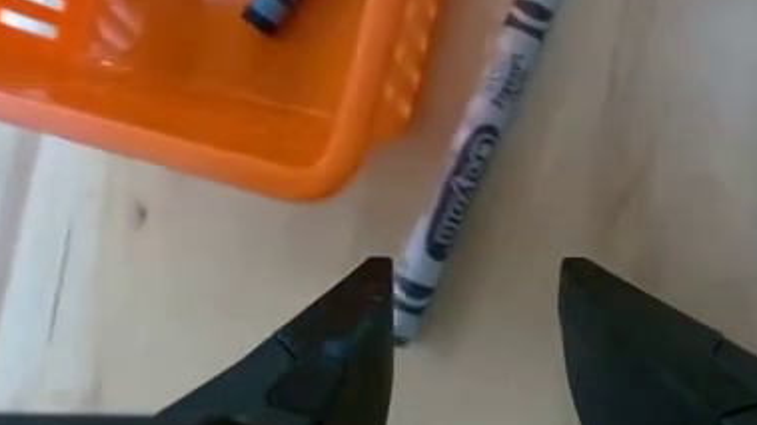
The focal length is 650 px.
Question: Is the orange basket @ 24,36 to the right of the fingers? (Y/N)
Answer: N

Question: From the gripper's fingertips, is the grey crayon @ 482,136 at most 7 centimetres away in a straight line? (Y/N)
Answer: Y

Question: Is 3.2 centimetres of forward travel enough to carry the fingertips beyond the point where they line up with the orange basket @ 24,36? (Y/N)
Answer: N

